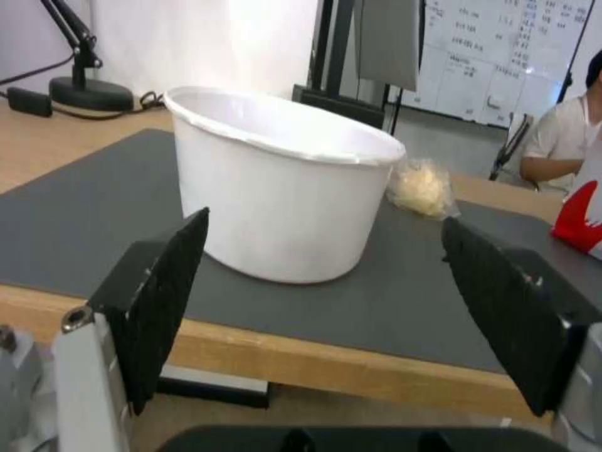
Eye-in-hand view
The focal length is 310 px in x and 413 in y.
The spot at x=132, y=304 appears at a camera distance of 0.078 metres.
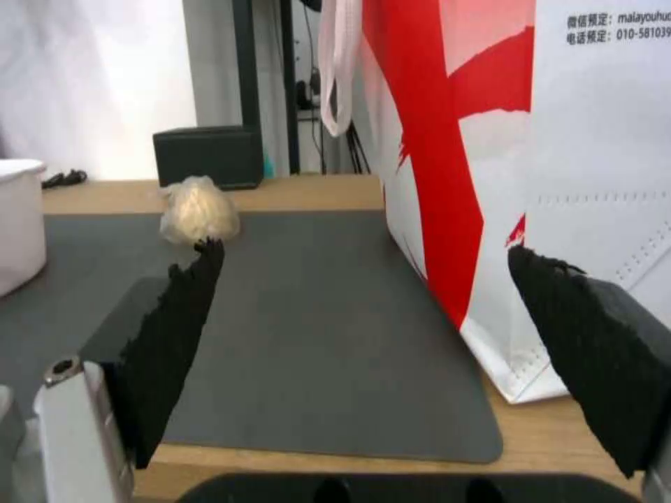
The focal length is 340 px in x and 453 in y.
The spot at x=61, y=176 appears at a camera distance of 0.834 metres.
